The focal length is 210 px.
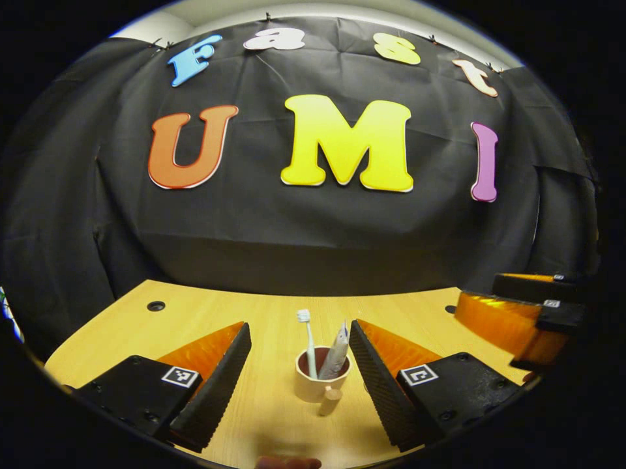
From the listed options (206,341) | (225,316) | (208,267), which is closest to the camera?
(206,341)

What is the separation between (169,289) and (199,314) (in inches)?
6.53

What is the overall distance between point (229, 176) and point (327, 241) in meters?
0.299

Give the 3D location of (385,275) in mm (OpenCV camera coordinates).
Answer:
(192, 121, 519)

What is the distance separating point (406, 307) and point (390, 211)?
0.938 feet

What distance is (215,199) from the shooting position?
0.463 m

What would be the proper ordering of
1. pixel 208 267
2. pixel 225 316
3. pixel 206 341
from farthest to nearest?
pixel 208 267
pixel 225 316
pixel 206 341

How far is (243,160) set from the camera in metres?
0.460

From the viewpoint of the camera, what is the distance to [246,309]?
0.439m

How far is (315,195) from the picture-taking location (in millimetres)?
478

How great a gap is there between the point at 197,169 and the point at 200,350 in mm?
502

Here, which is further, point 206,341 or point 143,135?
point 143,135

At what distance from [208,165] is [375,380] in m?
0.553

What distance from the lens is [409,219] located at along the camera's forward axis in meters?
0.496

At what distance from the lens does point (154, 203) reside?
445mm

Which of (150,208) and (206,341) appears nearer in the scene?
(206,341)

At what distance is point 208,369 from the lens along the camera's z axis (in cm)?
7.2

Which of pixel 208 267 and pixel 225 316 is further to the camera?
pixel 208 267

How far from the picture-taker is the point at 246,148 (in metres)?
0.456

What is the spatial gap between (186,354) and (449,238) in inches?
24.92

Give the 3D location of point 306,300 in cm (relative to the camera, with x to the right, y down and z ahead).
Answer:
(-1.6, 19.0, 50.3)

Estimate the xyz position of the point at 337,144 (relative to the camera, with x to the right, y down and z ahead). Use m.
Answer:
(0.061, -0.248, 0.460)

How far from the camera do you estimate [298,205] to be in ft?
1.569
